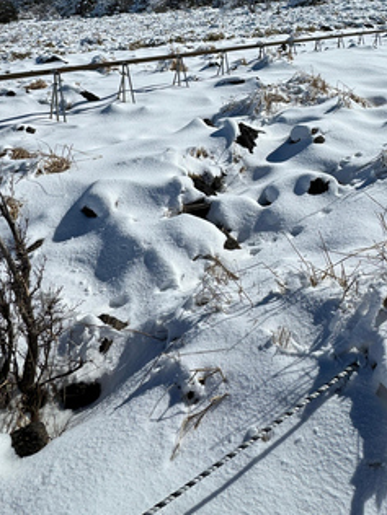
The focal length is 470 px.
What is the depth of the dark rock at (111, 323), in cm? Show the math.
Opposite edges: (97, 316), (126, 327)
Real span: about 17.8 cm
Apparent span = sqrt((126 - 97)^2 + (327 - 316)^2) = 31 px
Distance from the camera = focal length * real span / apparent span = 470 * 17.8 / 31 = 269.9 cm
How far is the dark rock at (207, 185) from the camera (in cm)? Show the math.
Opposite edges: (189, 175), (224, 179)
Real span: about 32.6 cm
Apparent span = sqrt((224 - 189)^2 + (179 - 175)^2) = 35 px
Distance from the camera = focal length * real span / apparent span = 470 * 32.6 / 35 = 437.8 cm
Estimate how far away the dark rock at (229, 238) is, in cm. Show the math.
Opposite edges: (226, 228), (230, 250)
Real span: about 16.3 cm
Apparent span = sqrt((230 - 226)^2 + (250 - 228)^2) = 22 px
Distance from the camera = focal length * real span / apparent span = 470 * 16.3 / 22 = 348.2 cm
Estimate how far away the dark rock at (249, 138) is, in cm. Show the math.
Opposite edges: (237, 125), (258, 135)
Real span: about 25.1 cm
Apparent span = sqrt((258 - 237)^2 + (135 - 125)^2) = 23 px
Distance from the camera = focal length * real span / apparent span = 470 * 25.1 / 23 = 512.9 cm
